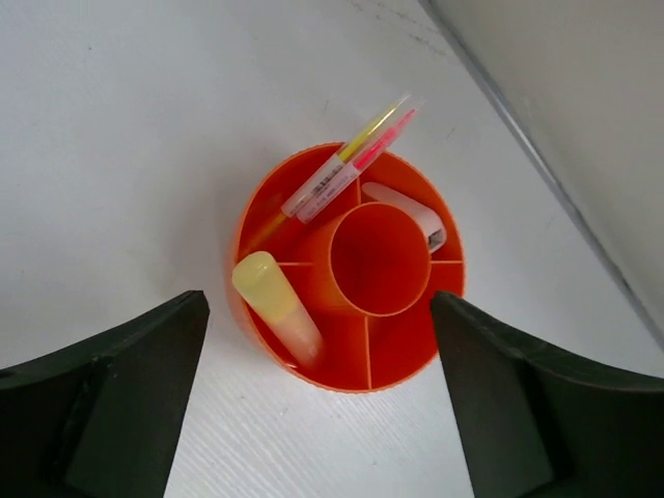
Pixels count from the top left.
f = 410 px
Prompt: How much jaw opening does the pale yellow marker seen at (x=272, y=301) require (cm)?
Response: 2 centimeters

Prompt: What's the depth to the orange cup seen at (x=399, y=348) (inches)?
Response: 11 inches

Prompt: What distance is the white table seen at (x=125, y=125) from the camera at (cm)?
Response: 29 centimeters

